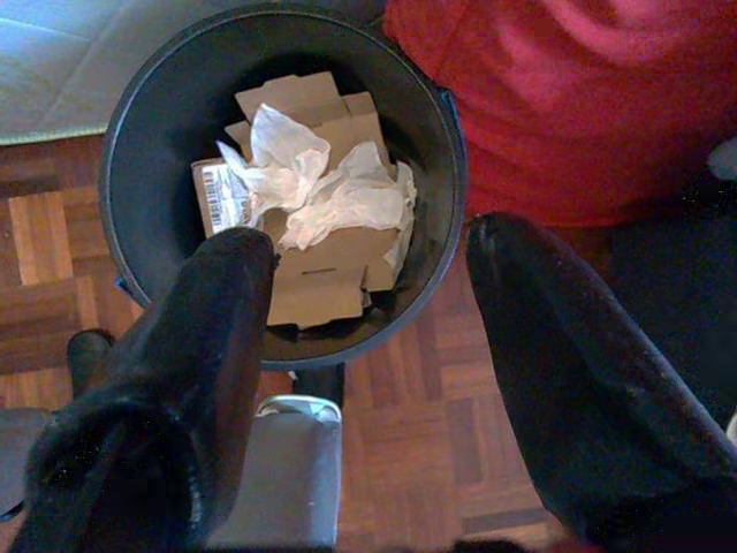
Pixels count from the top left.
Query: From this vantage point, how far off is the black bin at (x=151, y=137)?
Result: 41.6 centimeters
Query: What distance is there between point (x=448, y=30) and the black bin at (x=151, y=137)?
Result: 27.5 centimeters
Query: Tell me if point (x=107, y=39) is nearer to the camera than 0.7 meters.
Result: Yes
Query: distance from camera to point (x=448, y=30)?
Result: 30.8 centimeters
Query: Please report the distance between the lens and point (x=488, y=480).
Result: 67.3 centimeters
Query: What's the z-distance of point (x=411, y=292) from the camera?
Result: 40.3 centimeters
